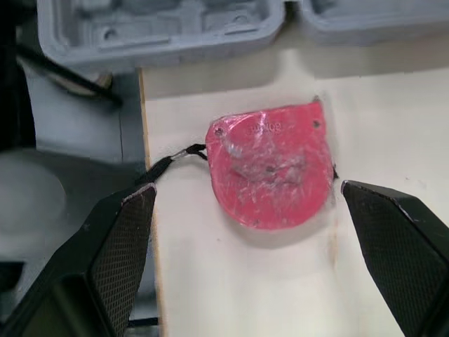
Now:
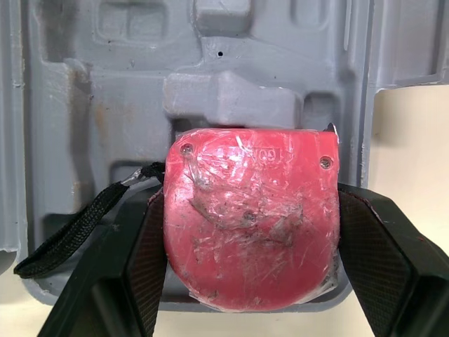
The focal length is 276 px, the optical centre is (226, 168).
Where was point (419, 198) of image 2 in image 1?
out of view
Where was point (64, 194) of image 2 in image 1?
out of view
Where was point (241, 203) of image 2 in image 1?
moved
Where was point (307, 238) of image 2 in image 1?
moved
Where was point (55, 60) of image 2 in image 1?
out of view
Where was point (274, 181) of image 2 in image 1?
moved
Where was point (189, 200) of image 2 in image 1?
moved
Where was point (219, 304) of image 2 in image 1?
moved
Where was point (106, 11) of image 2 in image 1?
out of view
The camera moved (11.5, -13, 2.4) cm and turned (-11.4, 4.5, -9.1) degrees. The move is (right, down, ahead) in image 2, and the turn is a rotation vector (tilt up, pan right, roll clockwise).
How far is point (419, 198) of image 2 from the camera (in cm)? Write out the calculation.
In image 1: out of view, so can't triangulate
Depth by eye ≈ 11.6 cm
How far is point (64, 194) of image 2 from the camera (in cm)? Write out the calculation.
In image 1: out of view, so can't triangulate
Depth by eye ≈ 10.0 cm
